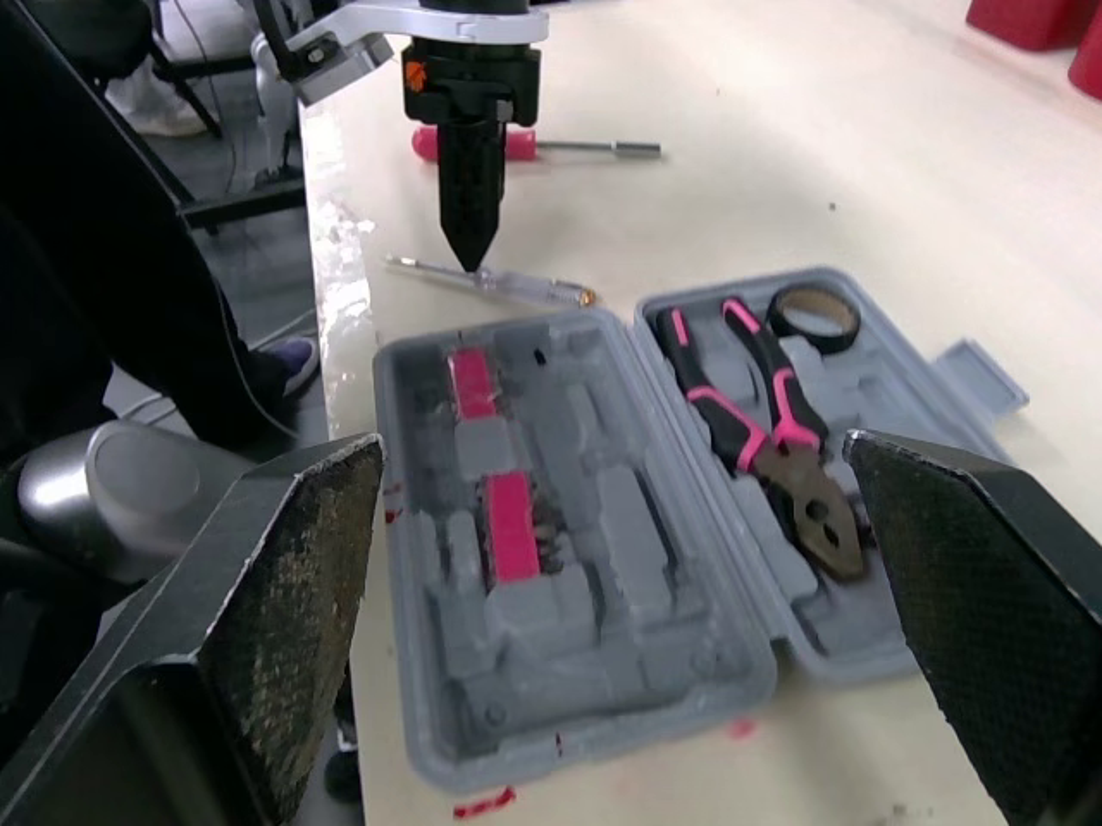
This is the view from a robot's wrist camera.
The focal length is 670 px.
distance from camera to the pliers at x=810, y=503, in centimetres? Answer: That's 26.0cm.
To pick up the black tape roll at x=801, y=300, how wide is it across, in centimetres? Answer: 4.2cm or so.
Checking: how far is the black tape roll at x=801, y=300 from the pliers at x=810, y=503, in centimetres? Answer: ~11.8cm
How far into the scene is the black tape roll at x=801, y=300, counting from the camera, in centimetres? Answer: About 33.1cm.
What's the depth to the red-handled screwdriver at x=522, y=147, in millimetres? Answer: Roughly 464mm.
